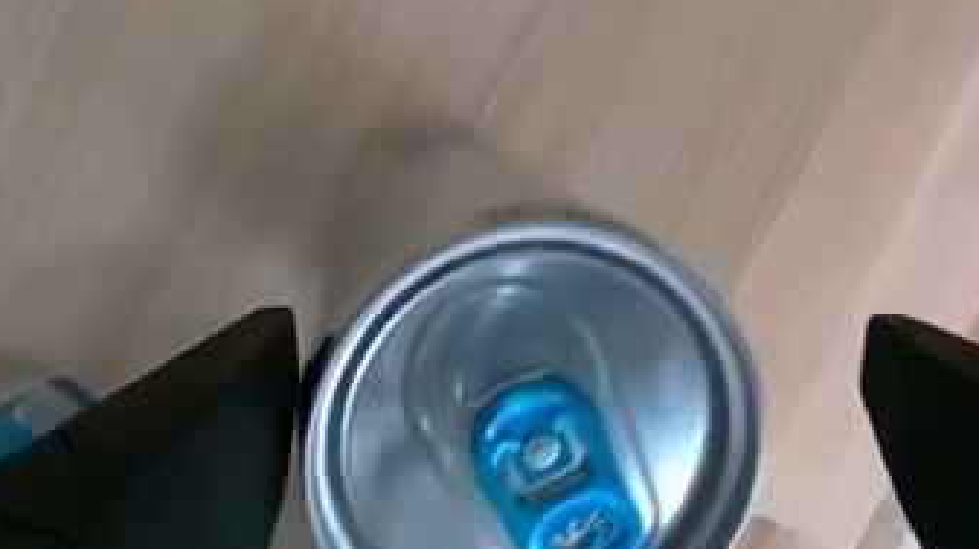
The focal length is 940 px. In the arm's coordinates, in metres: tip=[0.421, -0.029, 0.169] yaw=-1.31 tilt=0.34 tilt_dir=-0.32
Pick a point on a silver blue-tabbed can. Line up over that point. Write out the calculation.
Silver blue-tabbed can: at (533, 448)
Where the gripper would land: (596, 338)
Gap right in the picture: about -0.007 m
Gap up in the picture: about -0.012 m
Picture right, in the arm's axes = (cos(yaw), sin(yaw)) = (cos(-1.31), sin(-1.31)) = (0.258, -0.966)
Picture up, in the arm's axes = (-sin(yaw), cos(yaw)) = (0.966, 0.258)
Move = gap right * picture right + gap up * picture up = -0.007 * (0.258, -0.966) + (-0.012) * (0.966, 0.258) = (-0.013, 0.004) m
New position = tip + move = (0.421, -0.029) + (-0.013, 0.004) = (0.408, -0.025) m
Distance to move = sqrt((-0.013)^2 + 0.004^2) = 0.014 m
Lined up before moving (within 0.02 m)? 0.014 < 0.02, so yes
